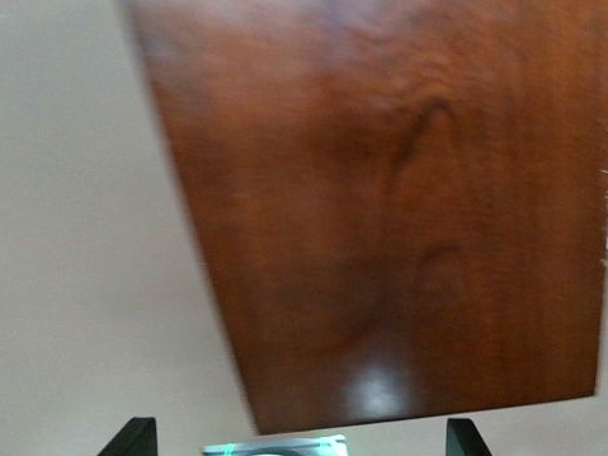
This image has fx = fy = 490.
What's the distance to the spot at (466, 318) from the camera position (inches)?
12.6 inches
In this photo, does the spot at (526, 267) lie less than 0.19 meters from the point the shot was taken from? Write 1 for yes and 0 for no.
0
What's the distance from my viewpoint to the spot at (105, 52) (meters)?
0.473 meters
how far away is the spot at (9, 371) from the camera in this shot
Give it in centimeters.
63.2 centimeters
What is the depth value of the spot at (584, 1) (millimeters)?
243 millimeters
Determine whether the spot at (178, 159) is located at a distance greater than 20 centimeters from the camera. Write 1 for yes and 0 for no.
1
